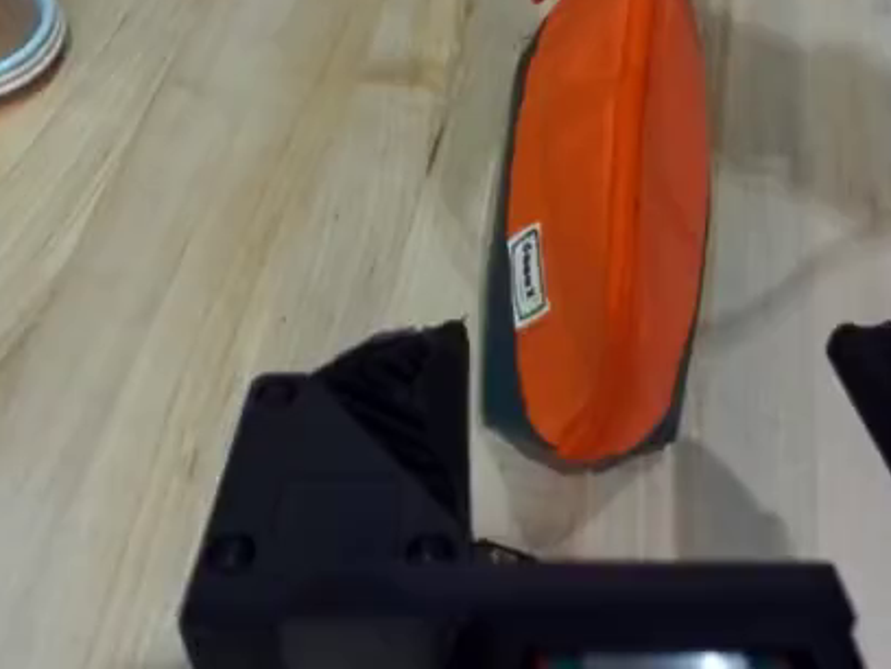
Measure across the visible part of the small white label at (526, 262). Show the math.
Real size ≈ 3.5 cm
Edge pixels: (524, 229), (532, 322)
Size in pixels = √((532 − 524)² + (322 − 229)²) = 93 px
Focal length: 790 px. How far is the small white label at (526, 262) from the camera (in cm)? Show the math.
Distance = focal length × real size / size in pixels = 790 × 3.5 / 93 = 29.7 cm
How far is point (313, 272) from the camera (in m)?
0.341
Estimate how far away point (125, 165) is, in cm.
36.1
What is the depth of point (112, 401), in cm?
30.9
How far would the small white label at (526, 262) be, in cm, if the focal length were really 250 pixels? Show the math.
Distance = focal length × real size / size in pixels = 250 × 3.5 / 93 = 9.4 cm
